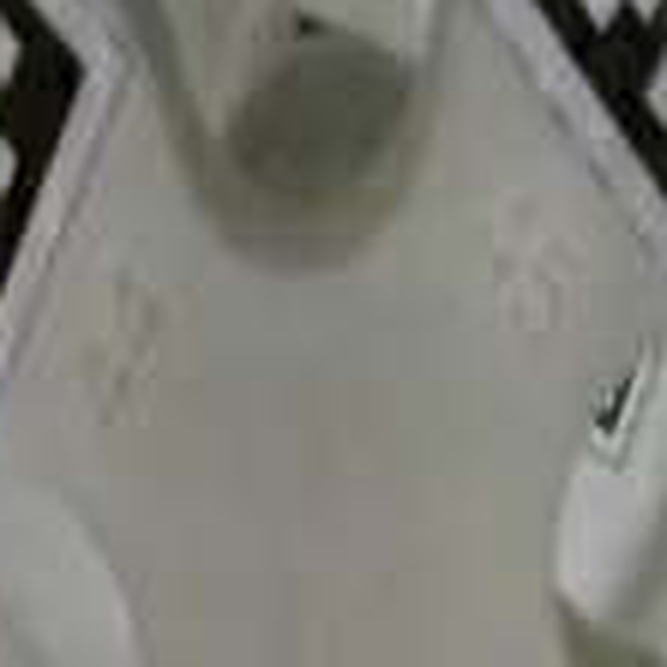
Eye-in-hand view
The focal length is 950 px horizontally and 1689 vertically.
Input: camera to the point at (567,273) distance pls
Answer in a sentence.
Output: Relative to the camera, the point at (567,273) sits at a depth of 0.085 m.
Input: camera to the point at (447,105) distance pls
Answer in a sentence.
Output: Relative to the camera, the point at (447,105) sits at a depth of 0.082 m.
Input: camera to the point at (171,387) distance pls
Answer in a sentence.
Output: Relative to the camera, the point at (171,387) sits at a depth of 0.087 m.
